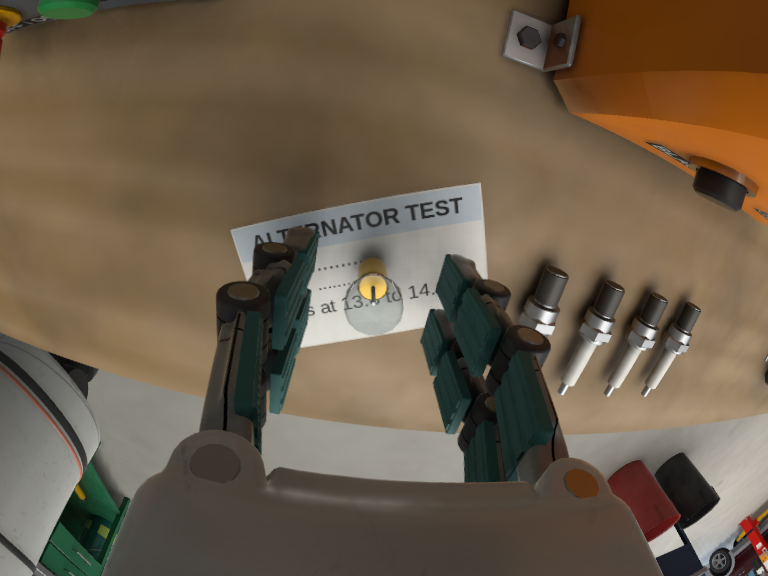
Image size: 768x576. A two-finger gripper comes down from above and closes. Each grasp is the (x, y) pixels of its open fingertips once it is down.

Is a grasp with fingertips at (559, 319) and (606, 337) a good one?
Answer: Yes

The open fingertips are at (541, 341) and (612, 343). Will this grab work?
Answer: Yes

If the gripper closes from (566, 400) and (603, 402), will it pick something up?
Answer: No

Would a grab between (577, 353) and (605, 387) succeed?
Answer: No

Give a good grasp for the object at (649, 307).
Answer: [[597, 351], [642, 359]]

